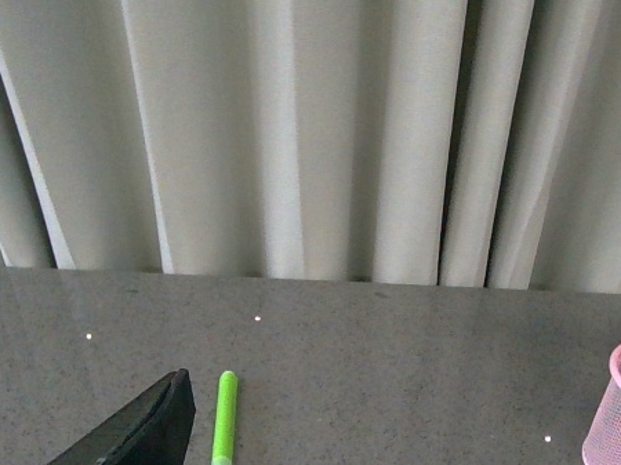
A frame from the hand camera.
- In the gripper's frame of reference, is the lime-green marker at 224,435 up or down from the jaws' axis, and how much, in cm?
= down by 25.5
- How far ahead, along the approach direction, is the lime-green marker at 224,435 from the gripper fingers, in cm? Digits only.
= 23.7
